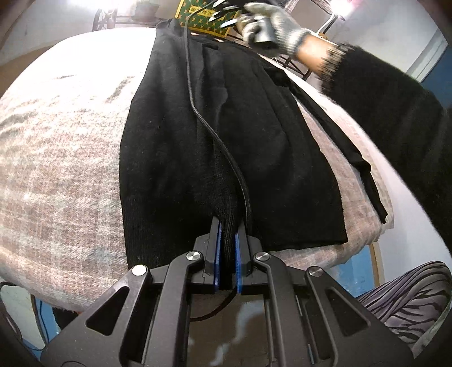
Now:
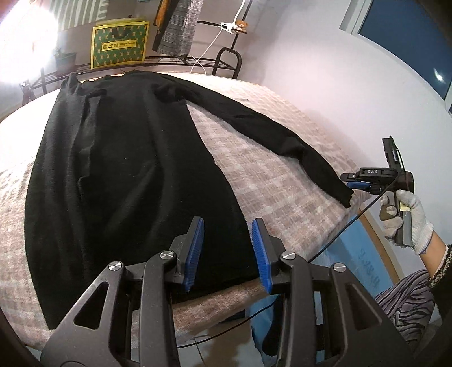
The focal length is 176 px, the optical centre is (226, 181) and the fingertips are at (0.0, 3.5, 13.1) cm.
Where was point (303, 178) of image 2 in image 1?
[362, 187]
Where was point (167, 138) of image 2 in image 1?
[288, 115]
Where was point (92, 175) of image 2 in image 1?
[228, 113]
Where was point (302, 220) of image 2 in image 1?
[362, 216]
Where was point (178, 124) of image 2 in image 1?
[291, 107]
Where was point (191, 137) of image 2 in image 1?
[302, 122]
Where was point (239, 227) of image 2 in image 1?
[338, 201]
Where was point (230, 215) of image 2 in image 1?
[332, 191]
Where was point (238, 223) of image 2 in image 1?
[338, 198]
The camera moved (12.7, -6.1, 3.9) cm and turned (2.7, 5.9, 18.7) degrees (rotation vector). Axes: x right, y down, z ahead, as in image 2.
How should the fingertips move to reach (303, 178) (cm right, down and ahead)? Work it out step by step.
In image 1: (362, 187)
Lens distortion: too large to triangulate
Depth ≈ 31.6 cm
Right of the camera ≈ 14.7 cm
Down from the camera ≈ -0.7 cm
From the fingertips = (right, down, depth) − fingertips = (14.7, -0.7, 31.6) − (0.0, 3.5, 13.1) = (14.7, -4.2, 18.5) cm
Between the fingers? no
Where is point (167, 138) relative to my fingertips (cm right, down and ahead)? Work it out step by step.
In image 1: (288, 115)
Lens distortion: too large to triangulate
Depth ≈ 24.6 cm
Right of the camera ≈ -8.9 cm
Down from the camera ≈ -6.4 cm
From the fingertips = (right, down, depth) − fingertips = (-8.9, -6.4, 24.6) − (0.0, 3.5, 13.1) = (-8.9, -9.9, 11.5) cm
Between the fingers? no
